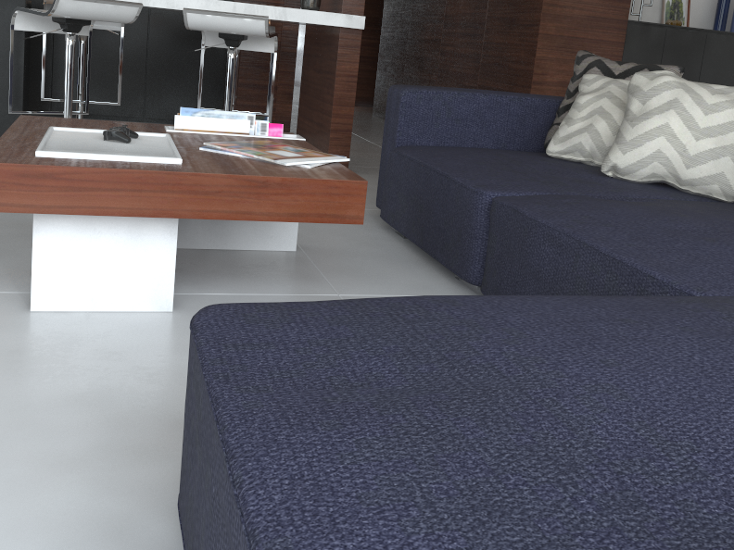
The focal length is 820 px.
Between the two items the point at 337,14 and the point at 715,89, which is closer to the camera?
the point at 715,89

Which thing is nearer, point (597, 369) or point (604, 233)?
point (597, 369)

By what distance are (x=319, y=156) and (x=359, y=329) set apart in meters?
1.05

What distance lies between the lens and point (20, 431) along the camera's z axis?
1.29 m

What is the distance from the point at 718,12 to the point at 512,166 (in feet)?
11.3

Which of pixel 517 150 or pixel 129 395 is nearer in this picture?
pixel 129 395

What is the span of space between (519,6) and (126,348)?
3736 millimetres

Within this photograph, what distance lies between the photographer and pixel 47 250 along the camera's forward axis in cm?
174

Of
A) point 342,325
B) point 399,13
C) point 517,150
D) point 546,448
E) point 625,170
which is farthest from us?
point 399,13

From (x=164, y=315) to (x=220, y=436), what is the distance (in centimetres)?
114

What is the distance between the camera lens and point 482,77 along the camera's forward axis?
513cm

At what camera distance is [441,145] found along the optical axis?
116 inches

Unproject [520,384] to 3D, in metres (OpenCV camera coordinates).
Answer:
(0.16, 0.11, 0.86)

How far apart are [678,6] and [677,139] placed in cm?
327

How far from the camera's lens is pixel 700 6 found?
5.20 m

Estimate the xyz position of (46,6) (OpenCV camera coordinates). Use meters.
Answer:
(-1.51, -1.27, 3.72)

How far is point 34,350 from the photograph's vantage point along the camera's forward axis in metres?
1.58

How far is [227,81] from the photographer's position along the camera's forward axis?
372cm

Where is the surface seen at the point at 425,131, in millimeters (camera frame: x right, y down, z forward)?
(212, -514, 2910)

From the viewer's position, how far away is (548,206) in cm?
197

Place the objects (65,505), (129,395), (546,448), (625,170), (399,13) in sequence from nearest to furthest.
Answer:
(546,448), (65,505), (129,395), (625,170), (399,13)

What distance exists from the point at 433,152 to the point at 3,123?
2105 mm

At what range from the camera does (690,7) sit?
518 cm
